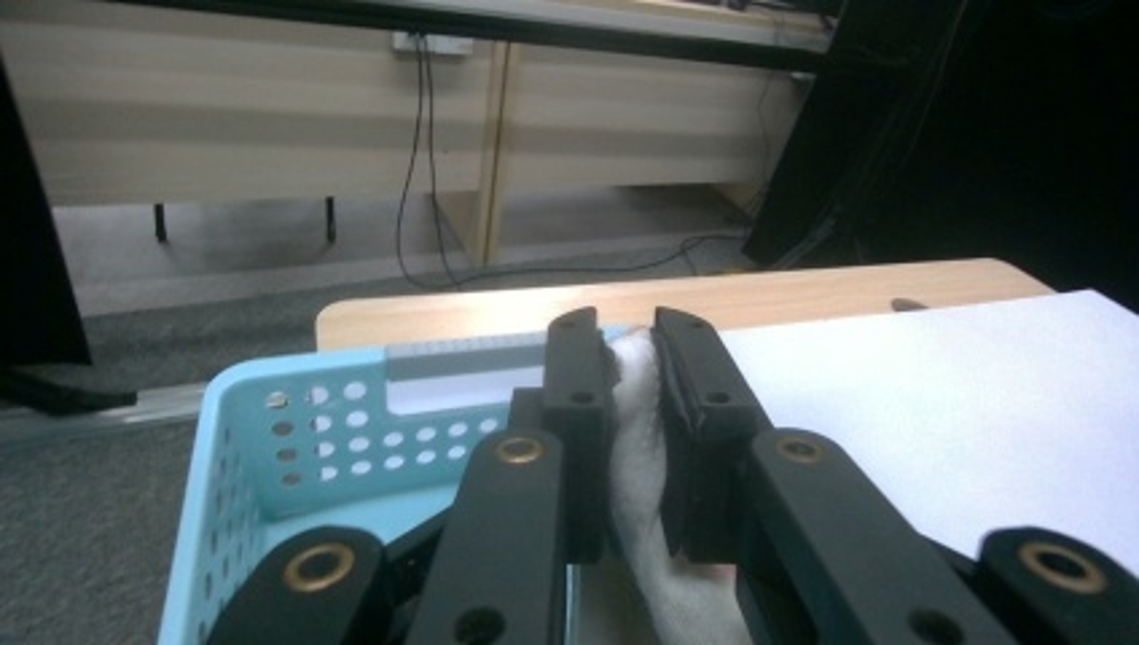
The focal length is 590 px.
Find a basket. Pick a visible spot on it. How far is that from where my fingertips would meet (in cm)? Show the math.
Where the fingertips would meet: pixel (619, 361), depth ~ 11.4 cm
Basket: pixel (315, 455), depth ~ 25.8 cm
Forward = object depth - fingertip depth = 25.8 - 11.4 = 14.4 cm
Right of the fingertips ~ -12.3 cm
Down from the fingertips ~ 5.1 cm
Straight-line distance = sqrt(forward**2 + right**2 + down**2) = sqrt(14.4**2 + (-12.3)**2 + 5.1**2) = 19.6 cm
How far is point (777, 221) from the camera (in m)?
1.657
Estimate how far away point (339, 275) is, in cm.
149.8
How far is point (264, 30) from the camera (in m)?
1.092
